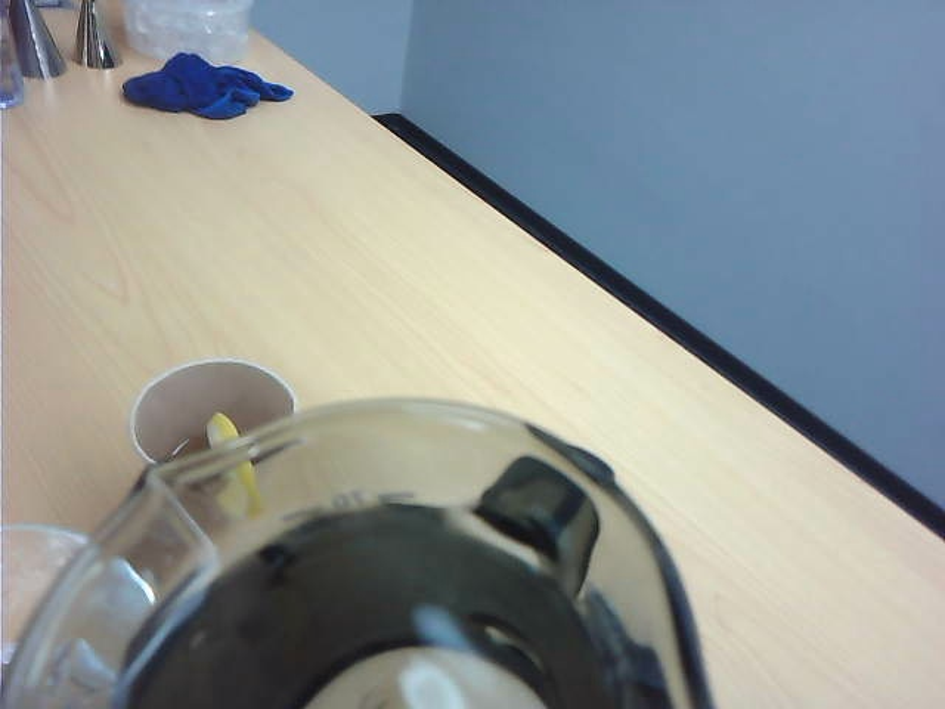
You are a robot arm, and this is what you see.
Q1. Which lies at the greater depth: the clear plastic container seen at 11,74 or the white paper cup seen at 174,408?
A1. The clear plastic container

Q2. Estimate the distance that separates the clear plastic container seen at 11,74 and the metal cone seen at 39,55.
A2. 7.2 cm

